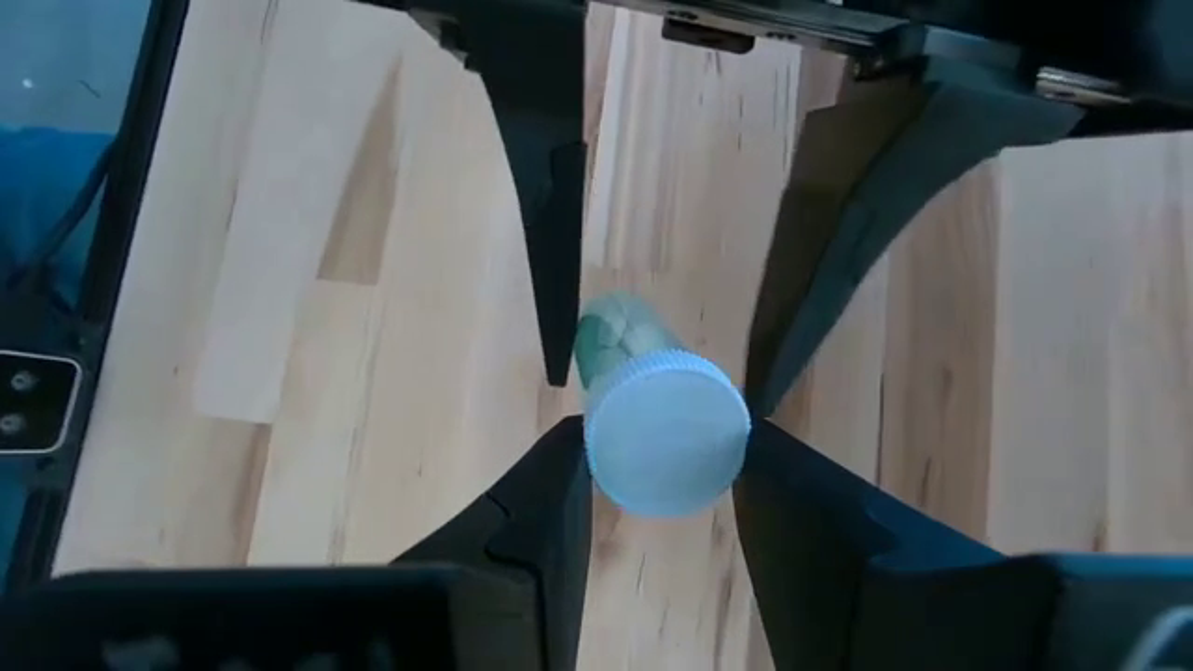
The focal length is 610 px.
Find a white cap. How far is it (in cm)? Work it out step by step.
Location: (664, 407)
Edges: (667, 351), (667, 515)
Span in the image = 515 − 351 = 164 px
True span ≈ 2.6 cm
Distance = focal length × true span / span in the image = 610 × 2.6 / 164 = 9.7 cm
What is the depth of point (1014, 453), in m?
0.234
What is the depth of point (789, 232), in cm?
11.9
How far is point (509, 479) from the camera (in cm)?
7.9
